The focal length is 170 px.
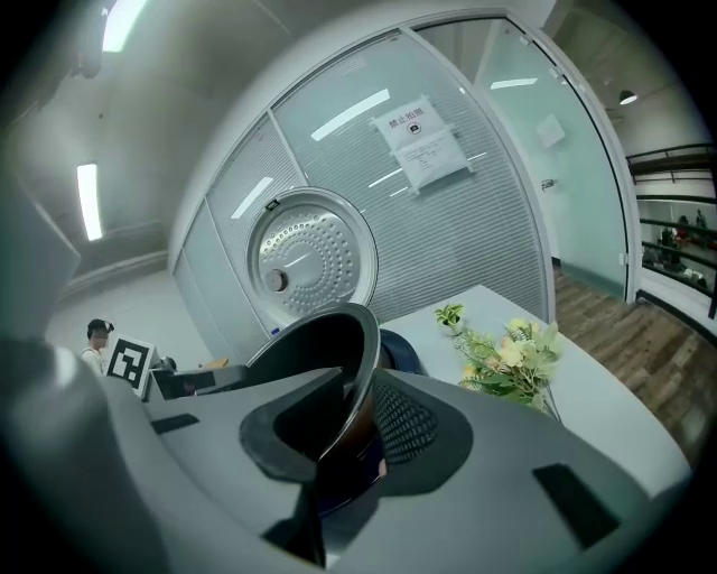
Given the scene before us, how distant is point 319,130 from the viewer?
0.80 meters

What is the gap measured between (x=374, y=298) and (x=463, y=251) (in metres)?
0.57

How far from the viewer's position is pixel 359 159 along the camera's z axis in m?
0.80

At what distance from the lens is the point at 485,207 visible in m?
0.69

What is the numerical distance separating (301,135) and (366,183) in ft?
1.89

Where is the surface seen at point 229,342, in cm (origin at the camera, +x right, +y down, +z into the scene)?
(-177.6, 78.3, 195.3)

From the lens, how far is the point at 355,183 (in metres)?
0.85

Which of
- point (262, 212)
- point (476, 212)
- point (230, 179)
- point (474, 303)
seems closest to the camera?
point (262, 212)

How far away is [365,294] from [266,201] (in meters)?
1.22

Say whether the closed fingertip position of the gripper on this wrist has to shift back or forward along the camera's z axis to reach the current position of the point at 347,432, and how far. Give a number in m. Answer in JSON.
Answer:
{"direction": "back", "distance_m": 0.018}

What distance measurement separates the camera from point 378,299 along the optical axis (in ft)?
3.38

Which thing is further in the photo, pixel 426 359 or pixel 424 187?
pixel 424 187

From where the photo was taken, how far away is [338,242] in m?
0.27

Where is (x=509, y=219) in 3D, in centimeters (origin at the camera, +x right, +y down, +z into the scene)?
(78.5, -34.6, 66.5)

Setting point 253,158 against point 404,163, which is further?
point 253,158

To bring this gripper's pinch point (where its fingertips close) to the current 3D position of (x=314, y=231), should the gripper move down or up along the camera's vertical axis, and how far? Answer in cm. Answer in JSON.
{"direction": "up", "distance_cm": 14.7}

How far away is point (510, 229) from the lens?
678 mm

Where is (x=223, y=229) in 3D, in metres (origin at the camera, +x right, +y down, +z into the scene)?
(-1.267, -0.538, 1.314)

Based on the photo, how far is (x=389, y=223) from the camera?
2.864ft

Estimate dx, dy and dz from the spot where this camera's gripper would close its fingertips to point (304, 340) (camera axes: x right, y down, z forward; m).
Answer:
(-0.057, 0.012, 0.086)

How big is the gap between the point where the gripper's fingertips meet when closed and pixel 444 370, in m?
0.34

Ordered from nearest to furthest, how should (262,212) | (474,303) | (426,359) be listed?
(262,212), (426,359), (474,303)

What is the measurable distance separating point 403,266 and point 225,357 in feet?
9.75

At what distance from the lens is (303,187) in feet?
0.84

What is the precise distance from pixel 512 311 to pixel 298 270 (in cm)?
56.3

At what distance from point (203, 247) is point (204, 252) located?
67mm

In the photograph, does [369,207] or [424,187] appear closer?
[424,187]
